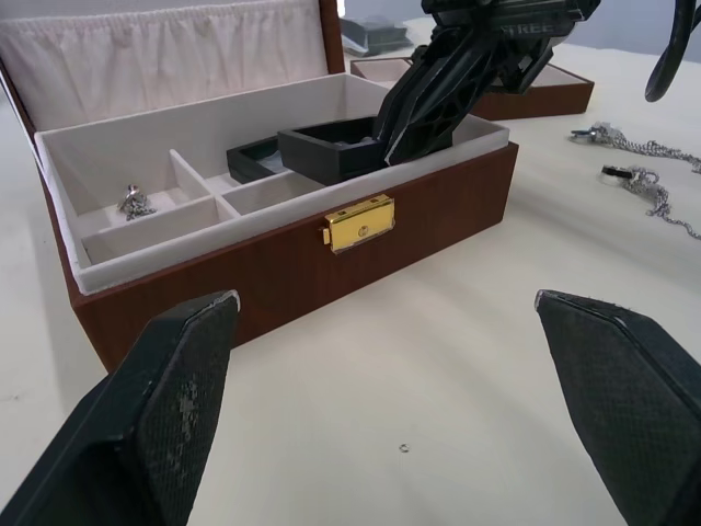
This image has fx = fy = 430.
Tell me the distance from the camera to the surface at [53, 323]. Round it. Write numbers in words. -> Twenty centimetres.
Tell me whether the surface at [379, 434] is closer to the camera than the surface at [555, 357]. Write 1 for yes and 0 for no. -> 0
How far into the scene is the surface at [35, 338], counting from the camera? Round it. Write numbers in words. -> Nineteen centimetres.
